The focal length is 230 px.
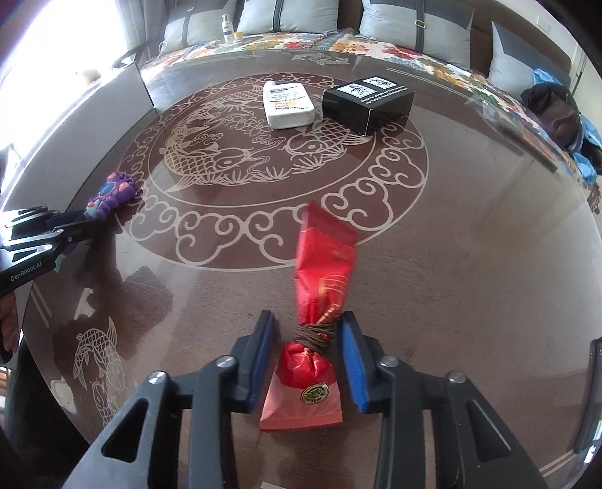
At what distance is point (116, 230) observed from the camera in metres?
0.16

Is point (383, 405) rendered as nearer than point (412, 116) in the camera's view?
Yes

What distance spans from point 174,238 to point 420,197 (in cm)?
19.5

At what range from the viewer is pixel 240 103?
0.24 m

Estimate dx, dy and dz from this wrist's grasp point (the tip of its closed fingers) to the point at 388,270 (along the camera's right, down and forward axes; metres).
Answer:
(0.053, -0.028, 0.012)

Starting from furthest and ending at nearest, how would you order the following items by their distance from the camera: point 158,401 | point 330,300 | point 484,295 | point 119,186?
point 119,186 → point 484,295 → point 330,300 → point 158,401

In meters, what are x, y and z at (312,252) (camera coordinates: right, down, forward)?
(0.004, -0.002, 0.111)

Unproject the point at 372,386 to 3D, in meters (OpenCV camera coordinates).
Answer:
(0.023, 0.044, 0.069)

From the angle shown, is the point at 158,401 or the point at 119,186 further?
the point at 119,186

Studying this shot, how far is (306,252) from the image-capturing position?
111 mm

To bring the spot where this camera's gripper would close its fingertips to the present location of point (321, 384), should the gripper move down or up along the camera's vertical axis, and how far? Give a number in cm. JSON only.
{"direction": "down", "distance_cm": 2.1}

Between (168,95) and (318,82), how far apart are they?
0.896 ft

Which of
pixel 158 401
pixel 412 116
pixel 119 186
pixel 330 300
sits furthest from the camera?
pixel 412 116

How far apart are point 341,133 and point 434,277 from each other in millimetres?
158

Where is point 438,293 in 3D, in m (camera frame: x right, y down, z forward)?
(0.088, 0.023, 0.133)

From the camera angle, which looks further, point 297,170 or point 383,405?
point 297,170

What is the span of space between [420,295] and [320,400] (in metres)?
0.09

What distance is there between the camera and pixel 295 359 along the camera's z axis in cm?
10.0

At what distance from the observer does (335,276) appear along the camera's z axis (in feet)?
0.36

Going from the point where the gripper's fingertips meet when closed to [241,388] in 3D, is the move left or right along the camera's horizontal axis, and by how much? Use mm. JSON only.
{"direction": "left", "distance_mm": 23}

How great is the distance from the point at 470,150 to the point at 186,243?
0.31 meters

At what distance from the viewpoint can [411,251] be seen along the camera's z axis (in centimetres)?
14.6

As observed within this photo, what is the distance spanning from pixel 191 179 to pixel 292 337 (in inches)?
6.26

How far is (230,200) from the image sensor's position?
0.551 ft

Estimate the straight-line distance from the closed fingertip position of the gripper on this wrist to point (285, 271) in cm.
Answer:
3.4

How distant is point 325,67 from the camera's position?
0.974 feet

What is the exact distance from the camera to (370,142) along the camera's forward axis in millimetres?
196
